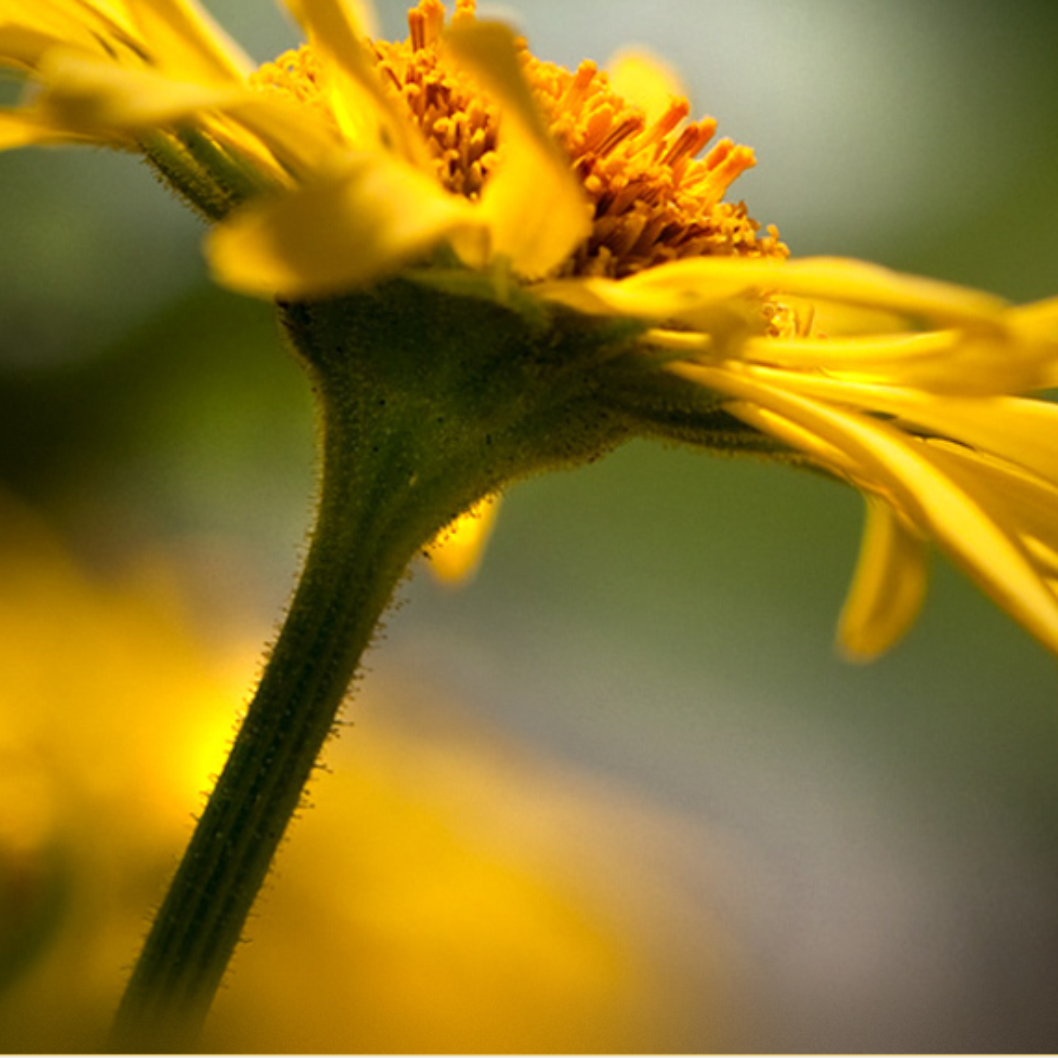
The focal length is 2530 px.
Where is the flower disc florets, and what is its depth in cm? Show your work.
Location: (586, 127)
Opposite edges: (302, 45), (785, 250)
Span in pixels = √((785 - 302)² + (250 - 45)²) = 525 px
Actual span ≈ 1.6 cm
Distance = focal length · actual span / span in pixels = 2530 · 1.6 / 525 = 7.7 cm
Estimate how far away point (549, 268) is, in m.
0.060
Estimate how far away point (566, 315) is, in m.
0.063
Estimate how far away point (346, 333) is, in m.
0.064
